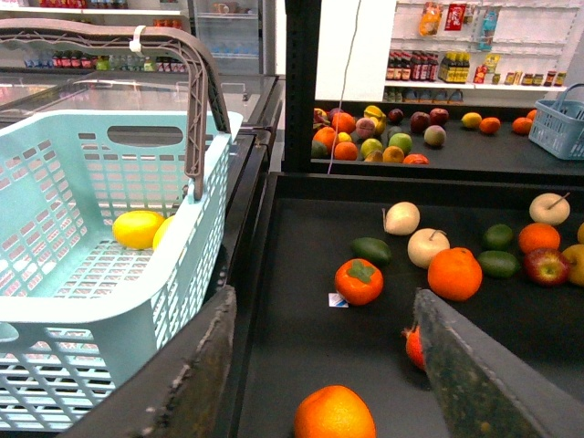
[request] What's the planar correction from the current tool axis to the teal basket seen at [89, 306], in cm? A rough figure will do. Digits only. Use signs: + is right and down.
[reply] (-11, 5)
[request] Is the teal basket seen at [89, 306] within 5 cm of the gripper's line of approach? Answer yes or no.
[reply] No
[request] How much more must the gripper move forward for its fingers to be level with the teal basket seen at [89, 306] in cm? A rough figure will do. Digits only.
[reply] 5
